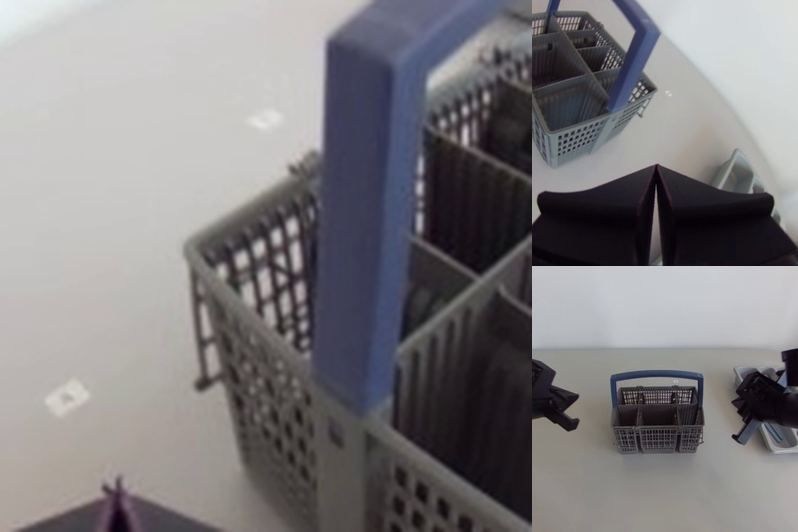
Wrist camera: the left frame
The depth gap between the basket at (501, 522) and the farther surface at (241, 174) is 11.7 inches.
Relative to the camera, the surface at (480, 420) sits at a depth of 9.9 inches.
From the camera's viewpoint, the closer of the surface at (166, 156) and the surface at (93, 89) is the surface at (166, 156).
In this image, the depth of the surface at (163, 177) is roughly 18.6 inches.
